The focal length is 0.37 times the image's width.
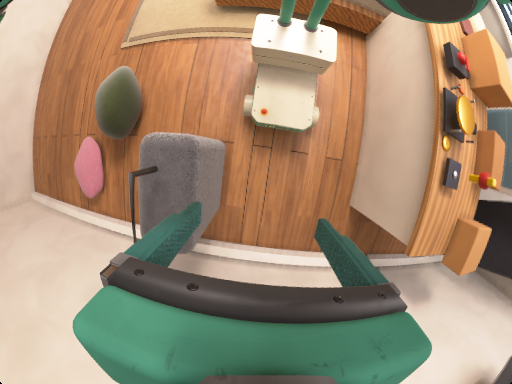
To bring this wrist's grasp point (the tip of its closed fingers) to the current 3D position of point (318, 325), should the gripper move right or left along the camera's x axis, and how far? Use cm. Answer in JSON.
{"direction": "right", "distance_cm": 1.7}

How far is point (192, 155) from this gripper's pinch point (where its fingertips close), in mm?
516

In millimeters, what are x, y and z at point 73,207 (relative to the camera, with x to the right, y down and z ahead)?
(-1914, 163, 1361)

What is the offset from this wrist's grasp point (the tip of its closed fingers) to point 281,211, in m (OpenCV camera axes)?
(0.180, 0.109, 1.167)

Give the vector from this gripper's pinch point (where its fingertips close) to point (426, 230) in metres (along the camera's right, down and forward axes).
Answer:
(0.749, 0.138, 0.393)

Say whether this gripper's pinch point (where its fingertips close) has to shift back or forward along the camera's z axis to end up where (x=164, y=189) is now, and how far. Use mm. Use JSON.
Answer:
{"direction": "forward", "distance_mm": 441}

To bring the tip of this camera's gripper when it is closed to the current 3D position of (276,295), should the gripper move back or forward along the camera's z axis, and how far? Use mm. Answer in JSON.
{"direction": "back", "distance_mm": 139}

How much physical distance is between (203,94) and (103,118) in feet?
2.30

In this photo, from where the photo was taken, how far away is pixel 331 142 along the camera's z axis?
1.26m

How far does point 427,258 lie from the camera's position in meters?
1.39

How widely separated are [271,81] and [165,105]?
0.79m

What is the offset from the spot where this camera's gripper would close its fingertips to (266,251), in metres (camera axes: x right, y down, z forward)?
(0.074, 0.411, 1.175)

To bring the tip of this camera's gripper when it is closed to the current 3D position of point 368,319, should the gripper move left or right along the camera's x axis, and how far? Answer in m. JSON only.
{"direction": "right", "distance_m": 0.039}

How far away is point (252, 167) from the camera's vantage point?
4.281ft

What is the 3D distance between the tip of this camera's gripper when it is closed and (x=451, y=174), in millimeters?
876

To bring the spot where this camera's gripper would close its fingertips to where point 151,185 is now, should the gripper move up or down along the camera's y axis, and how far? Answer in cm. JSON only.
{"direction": "up", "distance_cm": 5.6}

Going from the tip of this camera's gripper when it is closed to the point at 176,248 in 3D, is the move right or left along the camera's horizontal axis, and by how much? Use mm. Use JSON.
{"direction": "left", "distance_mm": 66}

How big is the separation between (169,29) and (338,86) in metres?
1.41

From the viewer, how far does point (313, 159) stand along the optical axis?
1.29m

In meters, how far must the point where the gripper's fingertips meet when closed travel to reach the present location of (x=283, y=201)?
1.17
